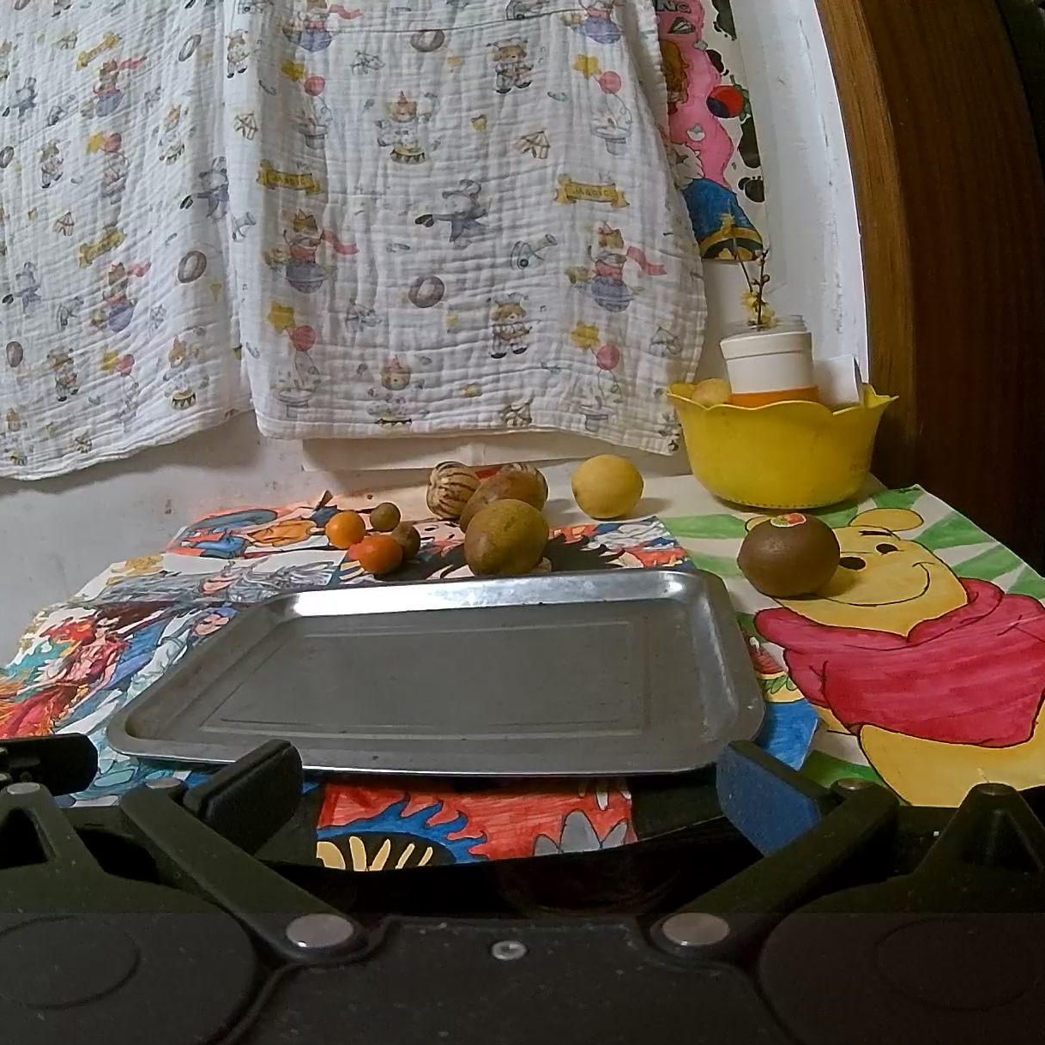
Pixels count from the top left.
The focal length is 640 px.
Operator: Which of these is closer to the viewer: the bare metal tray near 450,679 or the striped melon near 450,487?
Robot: the bare metal tray
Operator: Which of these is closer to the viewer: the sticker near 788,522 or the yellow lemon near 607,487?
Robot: the sticker
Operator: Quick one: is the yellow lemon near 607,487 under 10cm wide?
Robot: yes
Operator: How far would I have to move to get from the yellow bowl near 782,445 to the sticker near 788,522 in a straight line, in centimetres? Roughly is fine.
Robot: 14cm
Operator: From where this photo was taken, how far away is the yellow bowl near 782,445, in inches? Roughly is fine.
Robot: 18in
